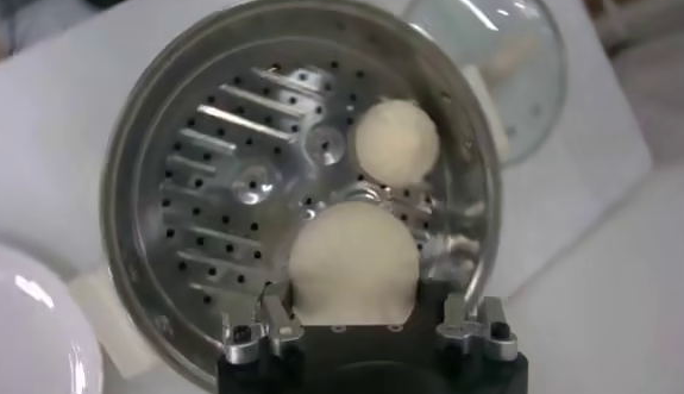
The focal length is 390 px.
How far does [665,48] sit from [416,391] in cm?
142.2

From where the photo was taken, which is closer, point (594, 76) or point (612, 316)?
point (612, 316)

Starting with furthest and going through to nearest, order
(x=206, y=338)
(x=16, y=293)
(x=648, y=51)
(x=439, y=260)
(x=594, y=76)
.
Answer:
(x=648, y=51) → (x=594, y=76) → (x=16, y=293) → (x=439, y=260) → (x=206, y=338)

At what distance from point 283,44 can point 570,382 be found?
45.4 cm

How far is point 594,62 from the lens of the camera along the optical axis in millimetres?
627

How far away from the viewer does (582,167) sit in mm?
626

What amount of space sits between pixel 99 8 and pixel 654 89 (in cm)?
130.2

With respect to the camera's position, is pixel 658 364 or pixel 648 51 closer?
pixel 658 364

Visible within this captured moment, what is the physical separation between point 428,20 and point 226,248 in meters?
0.423

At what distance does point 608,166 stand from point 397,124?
501 mm

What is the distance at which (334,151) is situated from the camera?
355 millimetres

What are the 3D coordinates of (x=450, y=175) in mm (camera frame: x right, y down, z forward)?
(102, -20, 371)

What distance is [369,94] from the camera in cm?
36.6

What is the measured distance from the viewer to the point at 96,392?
1.343 feet

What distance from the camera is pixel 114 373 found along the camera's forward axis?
43.7cm

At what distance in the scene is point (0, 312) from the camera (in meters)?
0.398

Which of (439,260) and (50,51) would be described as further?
(50,51)

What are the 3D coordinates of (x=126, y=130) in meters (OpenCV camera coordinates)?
(-0.136, -0.042, 0.246)

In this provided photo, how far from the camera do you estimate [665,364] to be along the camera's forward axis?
15.09 inches

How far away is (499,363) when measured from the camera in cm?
14.5

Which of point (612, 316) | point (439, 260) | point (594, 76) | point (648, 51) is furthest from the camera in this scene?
point (648, 51)

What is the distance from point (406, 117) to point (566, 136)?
413 mm

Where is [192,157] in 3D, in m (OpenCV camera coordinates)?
(-0.123, -0.032, 0.322)
